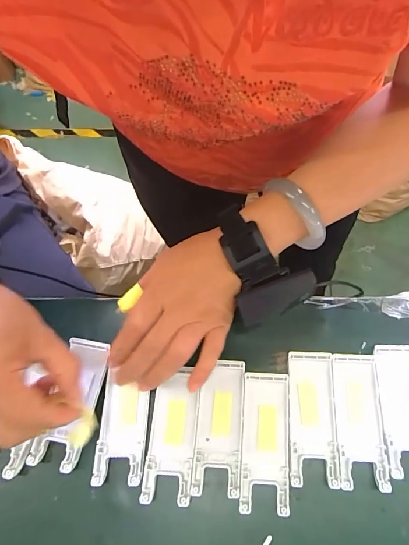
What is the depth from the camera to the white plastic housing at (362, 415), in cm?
31.2
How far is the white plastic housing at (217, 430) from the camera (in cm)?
31.1
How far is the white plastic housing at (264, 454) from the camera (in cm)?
30.5
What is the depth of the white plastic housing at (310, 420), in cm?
31.1
